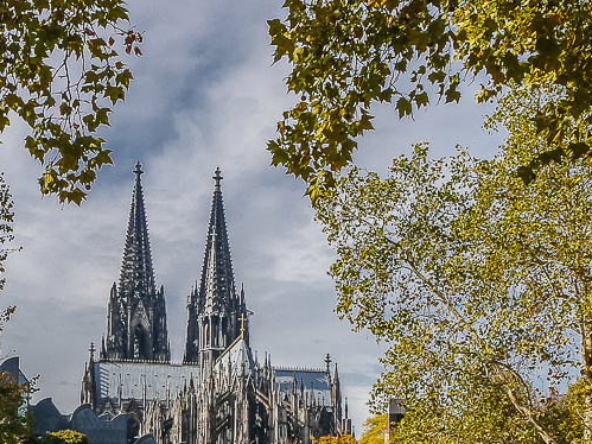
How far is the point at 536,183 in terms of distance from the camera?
2124 centimetres

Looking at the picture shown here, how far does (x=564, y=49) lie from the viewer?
797cm

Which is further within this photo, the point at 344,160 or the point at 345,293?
the point at 345,293

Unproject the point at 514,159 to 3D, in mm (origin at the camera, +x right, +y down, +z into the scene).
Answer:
(5185, -1553, 21546)

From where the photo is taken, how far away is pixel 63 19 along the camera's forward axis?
7.03 metres

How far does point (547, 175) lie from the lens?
21016mm

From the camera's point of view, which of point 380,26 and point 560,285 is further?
point 560,285

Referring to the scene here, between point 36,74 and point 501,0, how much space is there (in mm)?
4514

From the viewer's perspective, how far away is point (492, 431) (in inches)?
908

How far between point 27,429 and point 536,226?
43.4 ft

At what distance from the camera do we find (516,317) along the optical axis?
71.5ft

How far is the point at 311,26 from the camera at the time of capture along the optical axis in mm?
7472

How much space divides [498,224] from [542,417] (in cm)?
525

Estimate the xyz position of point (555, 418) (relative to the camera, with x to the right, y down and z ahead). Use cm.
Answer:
(654, 498, 2354)

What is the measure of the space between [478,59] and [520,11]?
874 mm

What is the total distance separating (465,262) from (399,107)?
1466 cm

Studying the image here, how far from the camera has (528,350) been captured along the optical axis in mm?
22163

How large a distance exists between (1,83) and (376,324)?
1629 centimetres

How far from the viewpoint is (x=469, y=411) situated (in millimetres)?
22709

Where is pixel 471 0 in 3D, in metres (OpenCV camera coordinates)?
(1.68, -2.16, 8.47)
